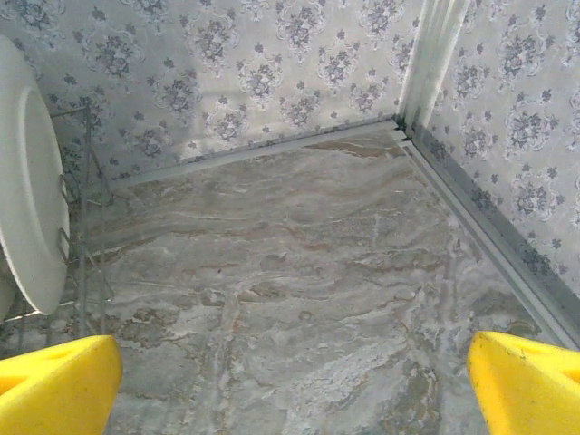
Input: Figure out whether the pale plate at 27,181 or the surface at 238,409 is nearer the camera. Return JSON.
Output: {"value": "pale plate at 27,181"}
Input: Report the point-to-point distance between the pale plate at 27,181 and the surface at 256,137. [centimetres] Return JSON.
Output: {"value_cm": 34.8}
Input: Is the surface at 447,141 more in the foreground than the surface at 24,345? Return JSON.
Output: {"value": false}
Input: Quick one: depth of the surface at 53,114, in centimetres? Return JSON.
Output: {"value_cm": 42.1}
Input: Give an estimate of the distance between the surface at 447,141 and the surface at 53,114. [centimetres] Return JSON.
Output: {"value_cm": 55.7}
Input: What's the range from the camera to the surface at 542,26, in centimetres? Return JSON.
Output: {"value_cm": 37.4}
